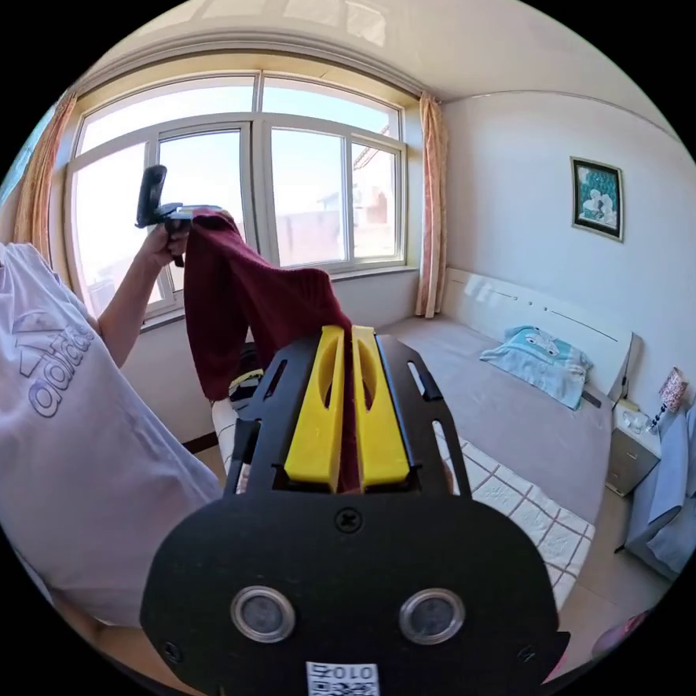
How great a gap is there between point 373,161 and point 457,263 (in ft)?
4.100

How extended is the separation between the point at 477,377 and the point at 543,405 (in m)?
0.477

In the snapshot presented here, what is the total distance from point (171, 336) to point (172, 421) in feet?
2.057

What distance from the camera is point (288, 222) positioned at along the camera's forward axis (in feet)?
4.637

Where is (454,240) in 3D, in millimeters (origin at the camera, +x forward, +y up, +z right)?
(1827, 1037, 1014)

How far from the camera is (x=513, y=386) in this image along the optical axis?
116.0 centimetres

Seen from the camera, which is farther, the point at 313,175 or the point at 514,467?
the point at 313,175

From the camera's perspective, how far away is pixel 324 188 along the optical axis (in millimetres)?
1453

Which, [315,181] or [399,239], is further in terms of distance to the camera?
[399,239]

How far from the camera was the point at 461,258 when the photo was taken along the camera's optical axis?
1835 mm

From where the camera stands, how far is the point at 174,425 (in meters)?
1.220

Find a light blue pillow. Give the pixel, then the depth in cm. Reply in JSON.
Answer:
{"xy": [538, 364], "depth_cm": 118.1}

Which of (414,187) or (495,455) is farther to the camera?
(414,187)

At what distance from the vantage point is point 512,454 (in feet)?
2.466

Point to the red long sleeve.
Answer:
(243, 302)

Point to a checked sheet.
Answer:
(526, 514)

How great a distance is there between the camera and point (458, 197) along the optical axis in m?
1.628

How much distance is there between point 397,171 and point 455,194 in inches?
23.43

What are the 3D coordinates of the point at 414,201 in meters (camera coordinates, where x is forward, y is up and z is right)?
(1.817, 1.431, 0.635)

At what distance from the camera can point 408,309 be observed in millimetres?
2064
